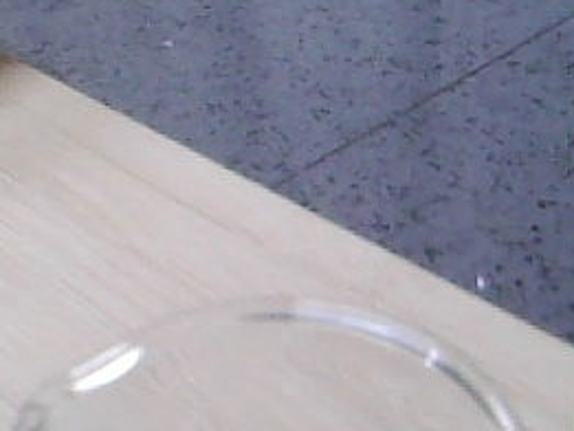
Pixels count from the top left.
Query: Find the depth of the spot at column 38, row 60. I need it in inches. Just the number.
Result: 13.9
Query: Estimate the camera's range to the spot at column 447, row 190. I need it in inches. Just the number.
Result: 10.7
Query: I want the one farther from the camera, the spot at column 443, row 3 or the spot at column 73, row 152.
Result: spot at column 443, row 3
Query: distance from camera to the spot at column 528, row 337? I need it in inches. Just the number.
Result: 7.8
